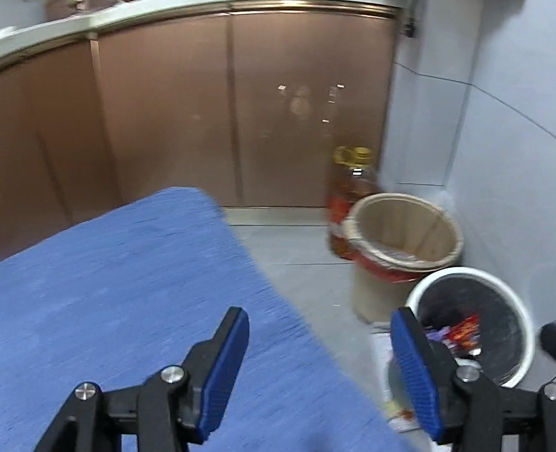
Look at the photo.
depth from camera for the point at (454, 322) 22.1 inches.
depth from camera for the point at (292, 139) 35.9 inches.
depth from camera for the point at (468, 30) 20.1 inches.
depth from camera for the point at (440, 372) 2.8 inches.
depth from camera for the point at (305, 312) 33.0 inches.
